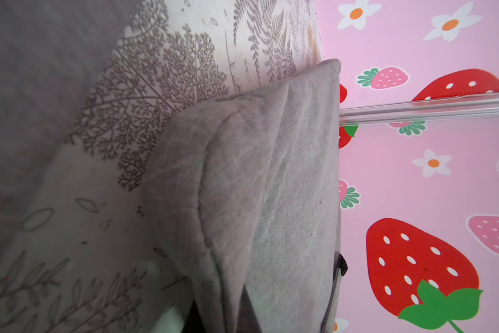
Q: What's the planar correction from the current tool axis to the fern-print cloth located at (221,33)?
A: left 0.2 centimeters, up 9.6 centimeters
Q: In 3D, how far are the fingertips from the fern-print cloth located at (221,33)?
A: approximately 11.9 centimeters
